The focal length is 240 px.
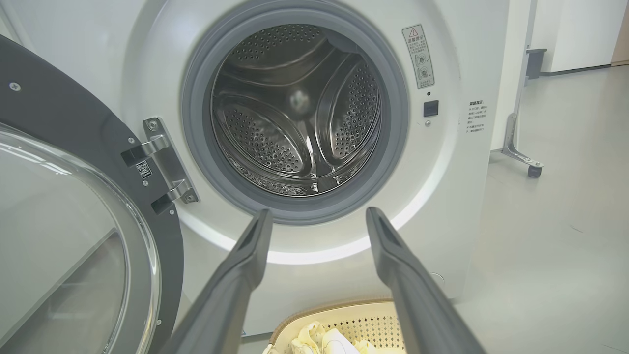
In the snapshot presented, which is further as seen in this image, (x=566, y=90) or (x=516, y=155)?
(x=566, y=90)

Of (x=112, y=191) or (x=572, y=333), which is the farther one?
(x=572, y=333)

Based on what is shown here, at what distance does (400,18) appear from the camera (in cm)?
29.7

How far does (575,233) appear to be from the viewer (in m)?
0.675

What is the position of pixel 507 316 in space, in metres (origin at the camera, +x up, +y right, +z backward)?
(-0.287, 0.428, -0.518)

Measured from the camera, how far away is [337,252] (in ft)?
1.527

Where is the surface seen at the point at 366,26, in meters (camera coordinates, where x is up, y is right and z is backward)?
(0.200, 0.064, -0.296)

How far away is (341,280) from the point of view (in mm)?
489

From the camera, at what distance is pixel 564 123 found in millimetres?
1364

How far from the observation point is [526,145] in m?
1.216

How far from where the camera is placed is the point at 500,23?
0.976ft

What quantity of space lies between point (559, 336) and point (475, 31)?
60.4 cm

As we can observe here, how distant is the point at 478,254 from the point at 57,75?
90.2cm

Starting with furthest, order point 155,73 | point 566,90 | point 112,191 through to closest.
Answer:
1. point 566,90
2. point 155,73
3. point 112,191

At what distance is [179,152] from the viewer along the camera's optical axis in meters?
0.372

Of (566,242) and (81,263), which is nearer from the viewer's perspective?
(81,263)

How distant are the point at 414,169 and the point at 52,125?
459 millimetres

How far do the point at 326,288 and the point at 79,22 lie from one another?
0.550 metres

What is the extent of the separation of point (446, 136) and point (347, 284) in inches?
13.17

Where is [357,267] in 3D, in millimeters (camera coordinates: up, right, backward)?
(-157, 85, -476)

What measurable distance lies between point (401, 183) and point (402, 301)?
14.83 inches

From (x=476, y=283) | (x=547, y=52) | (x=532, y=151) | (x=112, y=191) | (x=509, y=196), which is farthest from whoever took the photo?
(x=547, y=52)

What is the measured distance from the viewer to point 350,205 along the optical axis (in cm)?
43.5
